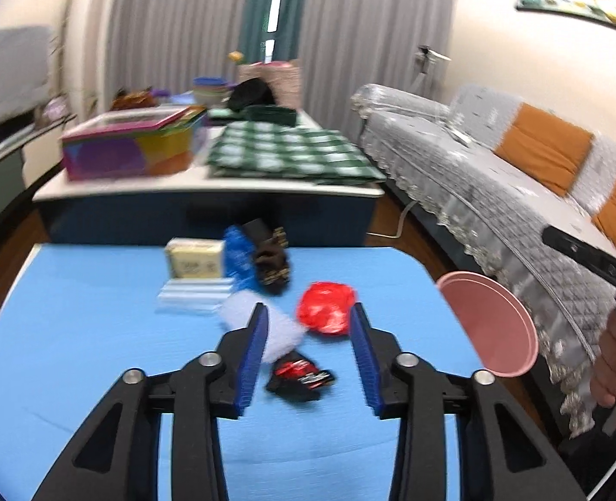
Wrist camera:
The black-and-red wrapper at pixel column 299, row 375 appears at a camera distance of 0.217 m.
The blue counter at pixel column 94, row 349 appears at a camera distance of 0.207 m.
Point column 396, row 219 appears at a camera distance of 1.163 m.
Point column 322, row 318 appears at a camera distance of 0.276 m.
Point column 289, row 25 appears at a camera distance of 1.435 m.
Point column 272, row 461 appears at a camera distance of 0.170 m.
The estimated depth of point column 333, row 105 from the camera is 1.931 m.
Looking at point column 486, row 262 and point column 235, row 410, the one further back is point column 486, row 262.
